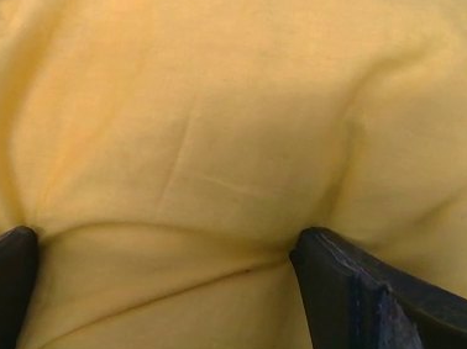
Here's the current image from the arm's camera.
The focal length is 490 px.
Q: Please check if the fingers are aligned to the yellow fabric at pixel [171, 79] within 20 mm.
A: No
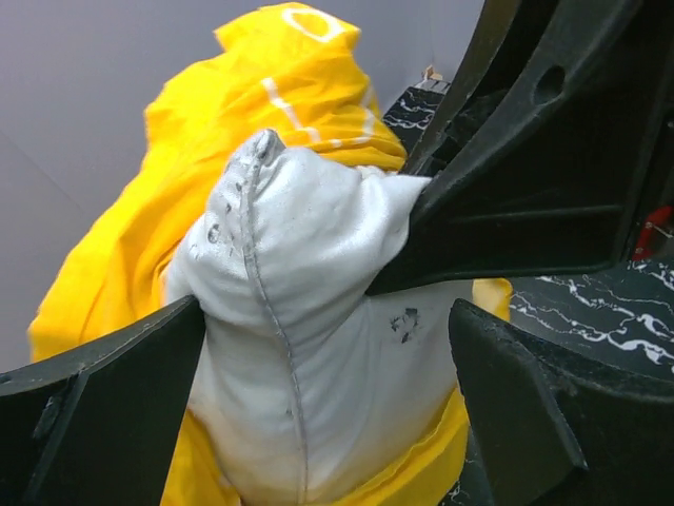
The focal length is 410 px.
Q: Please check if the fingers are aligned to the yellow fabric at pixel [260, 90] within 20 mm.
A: No
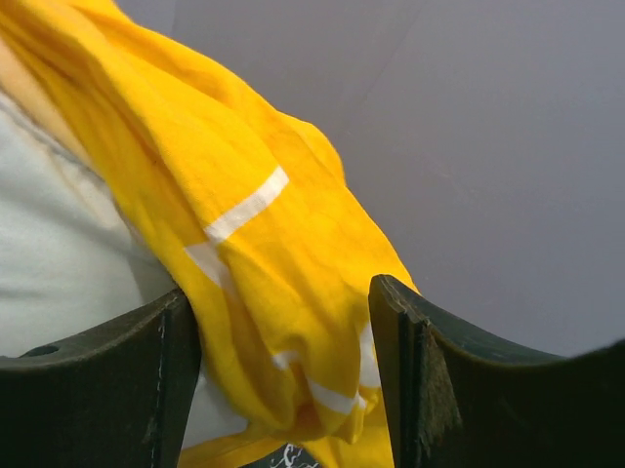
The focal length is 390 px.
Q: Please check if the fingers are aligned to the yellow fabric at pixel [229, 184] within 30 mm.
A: No
